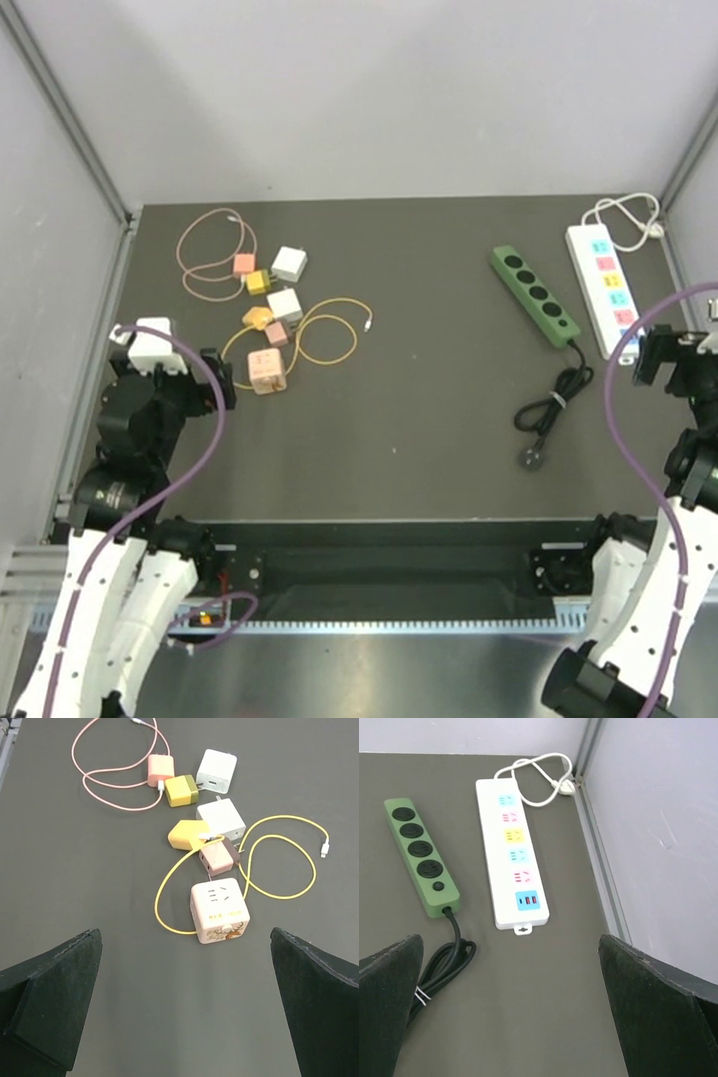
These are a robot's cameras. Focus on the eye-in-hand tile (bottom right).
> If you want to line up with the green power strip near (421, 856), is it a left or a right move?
left
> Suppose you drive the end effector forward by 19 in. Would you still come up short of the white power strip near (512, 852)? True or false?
false
